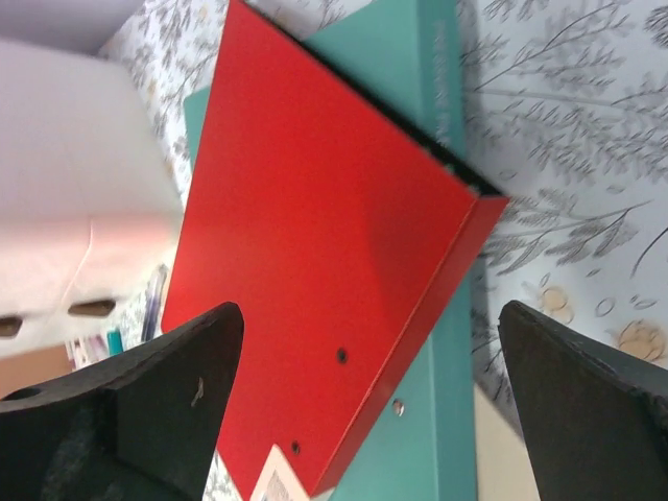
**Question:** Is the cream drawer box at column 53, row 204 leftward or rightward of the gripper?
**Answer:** For the cream drawer box at column 53, row 204, it's left.

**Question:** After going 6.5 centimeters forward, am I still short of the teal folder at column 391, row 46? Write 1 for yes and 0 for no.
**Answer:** 1

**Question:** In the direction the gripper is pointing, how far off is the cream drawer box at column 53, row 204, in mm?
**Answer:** Estimated 152 millimeters.

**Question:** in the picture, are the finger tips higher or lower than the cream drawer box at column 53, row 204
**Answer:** The finger tips are lower in the picture.

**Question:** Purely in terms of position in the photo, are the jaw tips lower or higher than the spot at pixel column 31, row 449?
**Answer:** In the photo, the jaw tips appear higher than the spot at pixel column 31, row 449.

